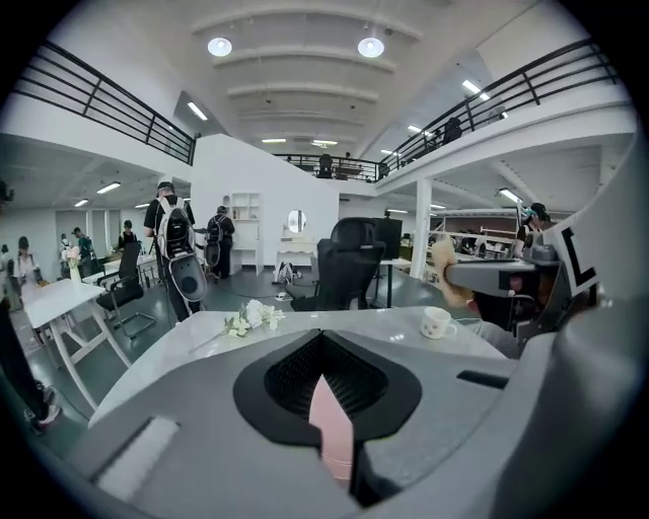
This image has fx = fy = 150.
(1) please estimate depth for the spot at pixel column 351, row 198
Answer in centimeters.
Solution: 515.5cm
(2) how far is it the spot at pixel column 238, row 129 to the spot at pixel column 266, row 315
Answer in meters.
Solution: 6.662m
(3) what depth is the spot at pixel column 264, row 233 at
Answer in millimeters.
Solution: 3428mm
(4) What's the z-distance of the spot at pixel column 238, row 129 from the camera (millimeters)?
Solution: 4187mm
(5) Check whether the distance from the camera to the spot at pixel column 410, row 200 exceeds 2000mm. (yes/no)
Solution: yes
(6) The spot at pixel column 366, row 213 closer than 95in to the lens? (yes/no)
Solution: no
